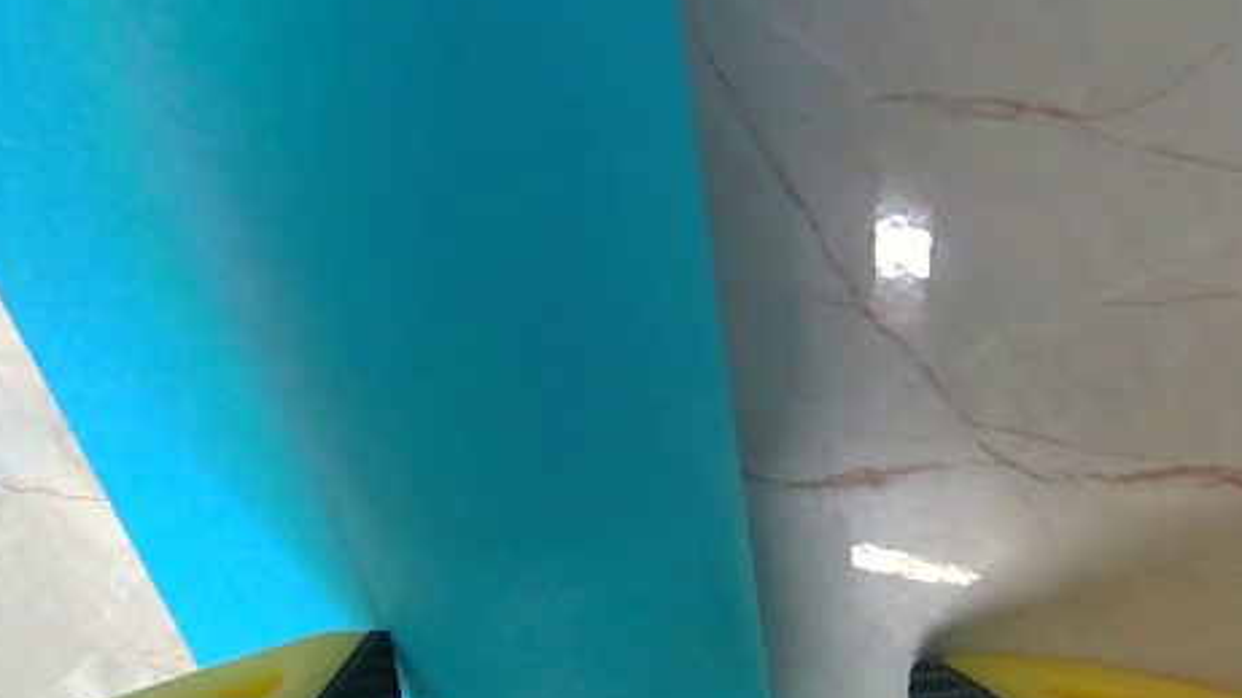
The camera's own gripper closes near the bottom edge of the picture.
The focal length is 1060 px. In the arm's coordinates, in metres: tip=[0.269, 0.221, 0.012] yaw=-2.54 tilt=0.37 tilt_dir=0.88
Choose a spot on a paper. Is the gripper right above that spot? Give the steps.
Paper: at (348, 173)
Where the gripper would land: (675, 683)
Error right in the image ≈ -0.022 m
Error up in the image ≈ 0.047 m
Image right, in the arm's axes = (cos(yaw), sin(yaw)) = (cos(-2.54), sin(-2.54)) = (-0.824, -0.566)
Image up, in the arm's axes = (-sin(yaw), cos(yaw)) = (0.566, -0.824)
Move = error right · image right + error up · image up = -0.022 · (-0.824, -0.566) + 0.047 · (0.566, -0.824) = (0.045, -0.026) m
Target = tip + move = (0.269, 0.221) + (0.045, -0.026) = (0.314, 0.195) m
Length of the move = √(0.045² + (-0.026)²) = 0.052 m
Lined up (within 0.02 m)? 0.052 ≥ 0.02, so no
